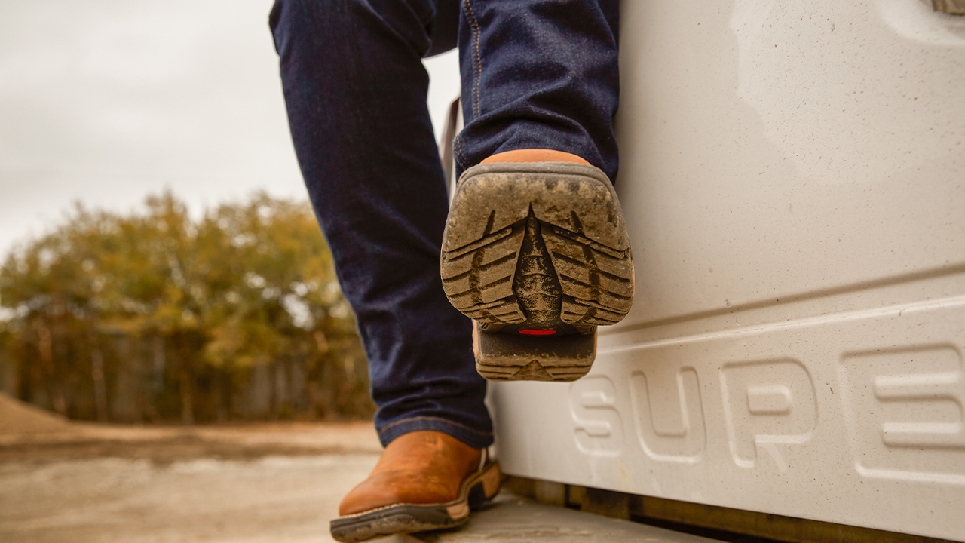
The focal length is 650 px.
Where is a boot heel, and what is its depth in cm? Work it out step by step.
Position in the image: (534, 357)
Edges: (476, 357), (595, 356)
Size in the image = √((595 - 476)² + (357 - 356)²) = 119 px
Actual size ≈ 9.3 cm
Depth = focal length × actual size / size in the image = 650 × 9.3 / 119 = 50.8 cm
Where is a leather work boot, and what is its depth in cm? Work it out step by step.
Position in the image: (536, 263)
Edges: (531, 148), (541, 378)
Size in the image = √((541 - 531)² + (378 - 148)²) = 230 px
Actual size ≈ 15.6 cm
Depth = focal length × actual size / size in the image = 650 × 15.6 / 230 = 44.1 cm
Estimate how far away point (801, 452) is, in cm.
42.6
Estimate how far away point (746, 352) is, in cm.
46.0
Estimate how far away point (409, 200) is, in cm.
66.8
